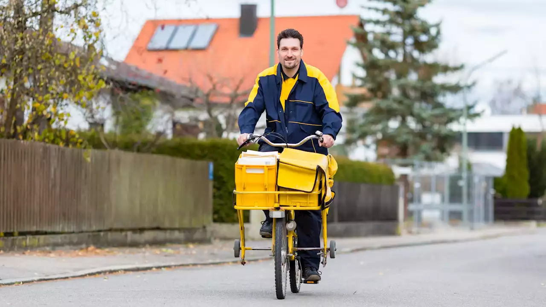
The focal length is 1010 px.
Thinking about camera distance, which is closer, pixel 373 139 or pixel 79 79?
pixel 79 79

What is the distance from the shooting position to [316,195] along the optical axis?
8234 mm

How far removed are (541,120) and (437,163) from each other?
42557 millimetres

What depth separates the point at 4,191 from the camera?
14.1 metres

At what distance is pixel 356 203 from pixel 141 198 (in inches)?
475

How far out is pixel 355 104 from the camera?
4266cm

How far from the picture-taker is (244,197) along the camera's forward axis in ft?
26.6

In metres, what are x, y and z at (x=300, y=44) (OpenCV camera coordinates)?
(0.24, -0.92, 8.58)

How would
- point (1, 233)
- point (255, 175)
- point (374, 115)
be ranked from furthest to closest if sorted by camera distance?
point (374, 115) → point (1, 233) → point (255, 175)

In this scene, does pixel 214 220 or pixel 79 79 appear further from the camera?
pixel 214 220

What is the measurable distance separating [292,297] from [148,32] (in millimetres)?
18929

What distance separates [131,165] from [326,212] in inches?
382

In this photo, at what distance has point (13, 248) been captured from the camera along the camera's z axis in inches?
554

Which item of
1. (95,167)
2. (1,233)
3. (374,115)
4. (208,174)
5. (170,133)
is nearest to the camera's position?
(1,233)

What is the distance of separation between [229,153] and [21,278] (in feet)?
38.1

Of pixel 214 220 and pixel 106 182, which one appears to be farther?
pixel 214 220

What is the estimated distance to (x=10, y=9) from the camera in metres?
14.1

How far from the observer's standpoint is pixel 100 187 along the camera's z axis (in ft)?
54.9

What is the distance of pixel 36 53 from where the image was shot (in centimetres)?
1471

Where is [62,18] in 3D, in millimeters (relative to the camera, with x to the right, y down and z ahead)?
(-3128, -1996, 15047)

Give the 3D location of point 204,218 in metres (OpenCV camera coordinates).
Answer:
(-1.41, 1.36, 21.05)

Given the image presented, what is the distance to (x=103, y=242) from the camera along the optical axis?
656 inches

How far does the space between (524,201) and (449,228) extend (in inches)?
525
